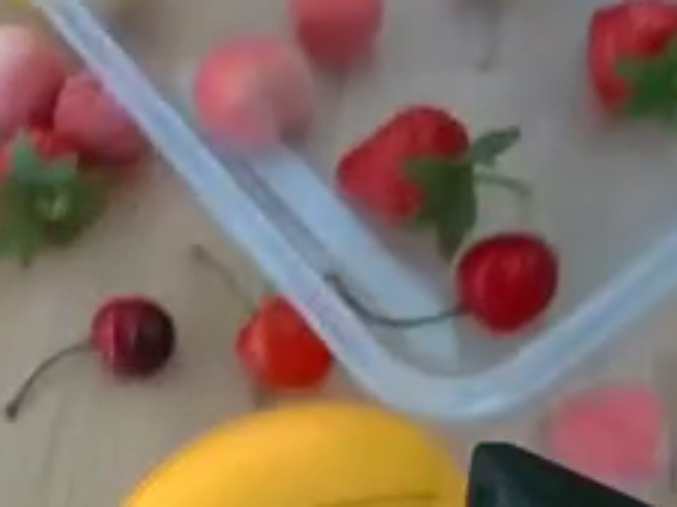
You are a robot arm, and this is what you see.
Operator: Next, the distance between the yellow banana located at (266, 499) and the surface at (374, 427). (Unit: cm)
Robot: Roughly 3.2 cm in a straight line.
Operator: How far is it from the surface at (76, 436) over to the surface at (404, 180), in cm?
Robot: ~11.3 cm
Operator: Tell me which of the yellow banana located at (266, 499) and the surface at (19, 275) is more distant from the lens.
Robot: The surface at (19, 275) is the more distant one.
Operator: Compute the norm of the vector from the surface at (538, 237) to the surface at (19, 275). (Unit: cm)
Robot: It's about 14.9 cm.
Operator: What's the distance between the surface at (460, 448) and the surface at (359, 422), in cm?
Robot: Roughly 3.6 cm in a straight line.
